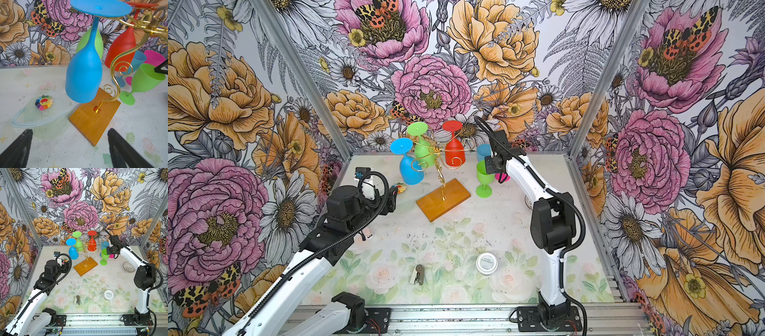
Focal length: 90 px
**Left or right: where is the flower charm at (44, 102) relative to the jaws? Tell me briefly.**
The flower charm at (44, 102)? left.

